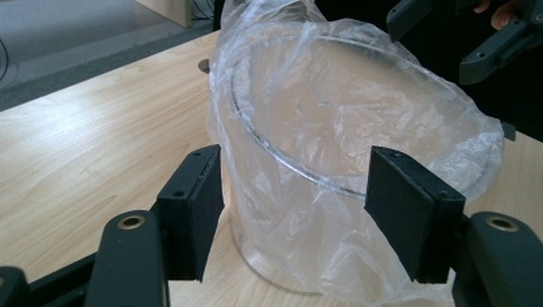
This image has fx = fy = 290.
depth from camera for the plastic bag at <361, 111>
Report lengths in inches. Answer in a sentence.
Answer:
Relative to the camera, the plastic bag at <361, 111> sits at a depth of 9.8 in.
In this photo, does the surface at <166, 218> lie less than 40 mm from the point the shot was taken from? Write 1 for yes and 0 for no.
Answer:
0
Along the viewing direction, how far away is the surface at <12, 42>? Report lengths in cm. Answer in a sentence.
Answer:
Seen from the camera, the surface at <12, 42> lies at a depth of 148.2 cm.
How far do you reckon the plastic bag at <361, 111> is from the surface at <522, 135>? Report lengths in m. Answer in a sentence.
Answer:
A string stretched from the plastic bag at <361, 111> to the surface at <522, 135> would measure 0.412 m.
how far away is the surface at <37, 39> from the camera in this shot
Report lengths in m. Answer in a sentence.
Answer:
The camera sees the surface at <37, 39> at a depth of 1.537 m.
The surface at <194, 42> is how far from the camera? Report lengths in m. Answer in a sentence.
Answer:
The surface at <194, 42> has a depth from the camera of 0.513 m.
